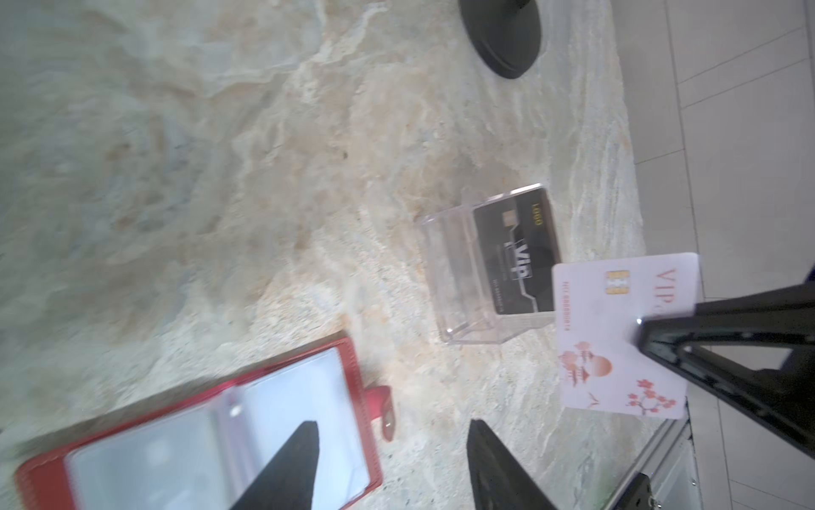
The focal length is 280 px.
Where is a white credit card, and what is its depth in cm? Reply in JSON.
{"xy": [617, 335], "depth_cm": 16.5}
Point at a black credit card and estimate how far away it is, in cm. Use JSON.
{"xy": [521, 257], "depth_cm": 22.6}
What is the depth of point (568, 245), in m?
0.362
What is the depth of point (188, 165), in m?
0.160
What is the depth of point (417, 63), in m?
0.249
